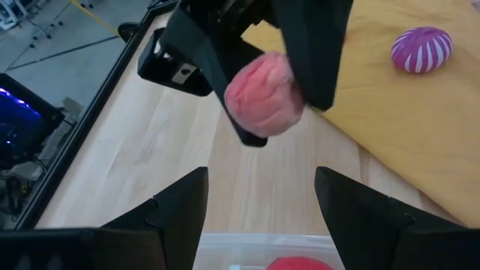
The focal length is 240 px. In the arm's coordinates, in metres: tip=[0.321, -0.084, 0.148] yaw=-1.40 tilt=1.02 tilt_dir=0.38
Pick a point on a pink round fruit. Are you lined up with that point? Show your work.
Pink round fruit: at (264, 104)
Spot straight below the gripper: (299, 236)
Gap right in the image ~ 0.012 m (as if seen from straight overhead; perspective puts the point's pixel left of the landing spot)
Gap up in the image ~ 0.005 m
Image right, in the arm's axes = (cos(yaw), sin(yaw)) = (cos(-1.40), sin(-1.40)) = (0.170, -0.985)
Image up, in the arm's axes = (-sin(yaw), cos(yaw)) = (0.985, 0.170)
Move = gap right * image right + gap up * image up = 0.012 * (0.170, -0.985) + 0.005 * (0.985, 0.170) = (0.007, -0.011) m
New position = tip + move = (0.321, -0.084) + (0.007, -0.011) = (0.328, -0.095) m
Distance to move = sqrt(0.007**2 + (-0.011)**2) = 0.013 m
Lined up (within 0.02 m)? 0.013 < 0.02, so yes
